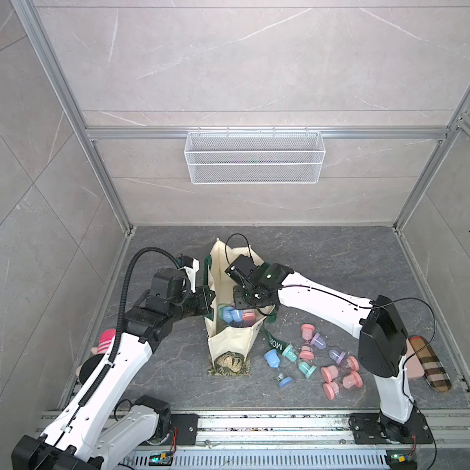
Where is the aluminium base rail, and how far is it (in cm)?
(360, 433), 74.1 cm
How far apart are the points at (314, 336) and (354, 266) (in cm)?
36.4
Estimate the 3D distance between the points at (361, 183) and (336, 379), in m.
0.718
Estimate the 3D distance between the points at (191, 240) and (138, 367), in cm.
72.7
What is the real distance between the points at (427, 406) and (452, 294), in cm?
38.8
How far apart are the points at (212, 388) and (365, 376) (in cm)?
45.0
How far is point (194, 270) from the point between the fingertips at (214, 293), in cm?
11.0
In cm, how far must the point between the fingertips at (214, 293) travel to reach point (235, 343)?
14.3
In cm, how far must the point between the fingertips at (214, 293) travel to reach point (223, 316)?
15.0
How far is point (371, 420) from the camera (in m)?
0.761
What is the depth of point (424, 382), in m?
0.830
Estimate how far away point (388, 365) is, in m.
0.495
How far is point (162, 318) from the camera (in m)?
0.542
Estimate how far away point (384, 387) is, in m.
0.590
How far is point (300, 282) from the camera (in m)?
0.594
